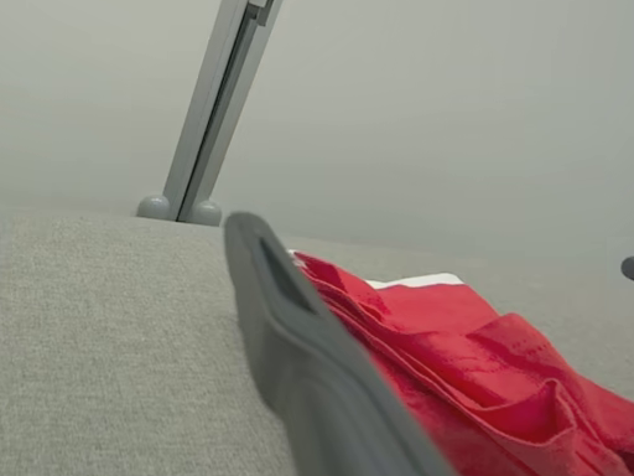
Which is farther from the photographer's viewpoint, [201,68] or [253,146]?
[253,146]

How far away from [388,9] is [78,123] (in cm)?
38.0

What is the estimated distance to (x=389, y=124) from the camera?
2.715ft

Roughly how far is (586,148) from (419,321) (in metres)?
0.749

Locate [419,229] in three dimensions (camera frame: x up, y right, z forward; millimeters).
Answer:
(15, 138, 948)

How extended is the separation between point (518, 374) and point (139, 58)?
19.72 inches

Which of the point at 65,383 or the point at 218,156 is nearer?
the point at 65,383

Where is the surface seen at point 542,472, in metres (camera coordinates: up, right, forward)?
(-0.090, 0.084, 0.277)

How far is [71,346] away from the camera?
28.3cm

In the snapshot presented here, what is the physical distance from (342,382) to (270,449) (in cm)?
22.0

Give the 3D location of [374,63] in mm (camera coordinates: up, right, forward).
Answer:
(211, 68, 771)

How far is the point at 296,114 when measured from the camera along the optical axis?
76.5 cm

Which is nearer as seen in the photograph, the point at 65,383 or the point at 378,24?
the point at 65,383

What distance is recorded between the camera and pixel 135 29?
62.4cm

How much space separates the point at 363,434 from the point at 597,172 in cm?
103.6

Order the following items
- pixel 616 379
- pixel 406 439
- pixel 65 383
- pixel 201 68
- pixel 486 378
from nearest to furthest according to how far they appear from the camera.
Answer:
pixel 406 439 → pixel 65 383 → pixel 486 378 → pixel 616 379 → pixel 201 68

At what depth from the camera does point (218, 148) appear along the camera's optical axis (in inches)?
29.35

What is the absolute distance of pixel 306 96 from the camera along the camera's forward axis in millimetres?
757

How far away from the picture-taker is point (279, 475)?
27.1cm

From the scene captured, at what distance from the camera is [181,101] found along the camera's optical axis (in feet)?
2.266

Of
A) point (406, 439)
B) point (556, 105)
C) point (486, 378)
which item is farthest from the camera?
point (556, 105)

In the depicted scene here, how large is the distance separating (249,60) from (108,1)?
0.178 metres

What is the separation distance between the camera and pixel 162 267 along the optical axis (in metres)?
0.379
